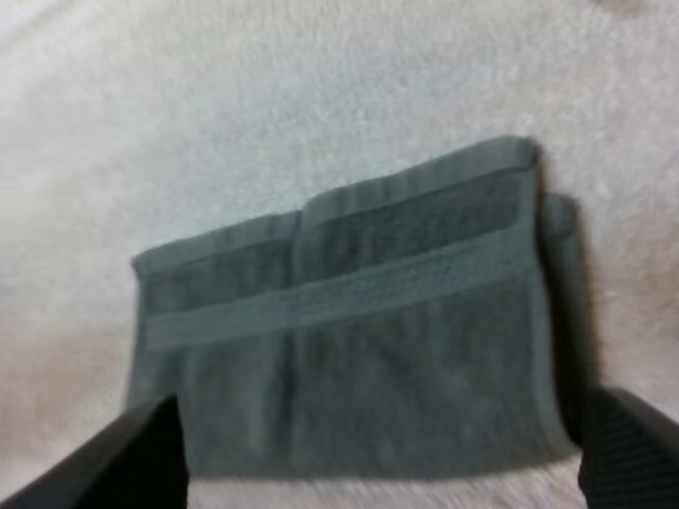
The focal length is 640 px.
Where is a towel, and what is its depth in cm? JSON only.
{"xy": [362, 333], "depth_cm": 36.8}
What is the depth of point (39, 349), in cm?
55.6
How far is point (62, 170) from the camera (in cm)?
57.1
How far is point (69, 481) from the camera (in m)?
0.081
